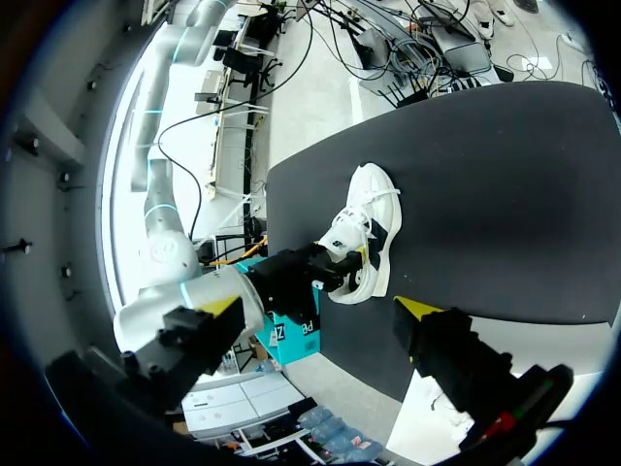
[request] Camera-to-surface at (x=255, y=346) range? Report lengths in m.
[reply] Approx. 2.844 m.
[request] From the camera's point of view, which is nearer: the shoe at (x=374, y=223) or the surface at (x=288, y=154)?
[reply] The shoe at (x=374, y=223).
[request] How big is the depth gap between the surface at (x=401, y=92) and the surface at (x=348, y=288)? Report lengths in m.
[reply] Approx. 0.521 m.
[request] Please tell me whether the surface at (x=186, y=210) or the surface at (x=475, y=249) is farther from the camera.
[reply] The surface at (x=186, y=210).
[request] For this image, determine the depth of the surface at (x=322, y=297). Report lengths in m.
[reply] Approx. 0.606 m.
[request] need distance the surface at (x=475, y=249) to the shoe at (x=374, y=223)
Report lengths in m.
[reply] Approx. 0.197 m.
